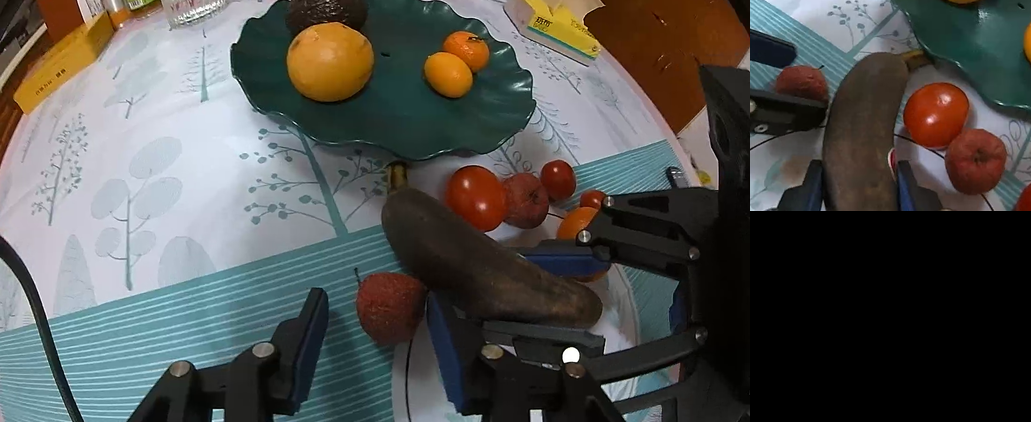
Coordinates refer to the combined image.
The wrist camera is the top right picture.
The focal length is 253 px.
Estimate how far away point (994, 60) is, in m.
0.15
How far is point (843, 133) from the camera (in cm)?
11.0
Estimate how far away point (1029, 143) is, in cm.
12.8
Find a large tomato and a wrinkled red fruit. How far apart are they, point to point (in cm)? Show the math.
Large tomato: pixel (936, 114), depth ≈ 11.6 cm
Wrinkled red fruit: pixel (976, 167), depth ≈ 10.3 cm
Gap in the image plane ≈ 2.8 cm
Depth gap = 11.6 - 10.3 = 1.3 cm
Distance = √(gap in the image plane² + depth gap²) = √(2.8² + 1.3²) = 3.1 cm
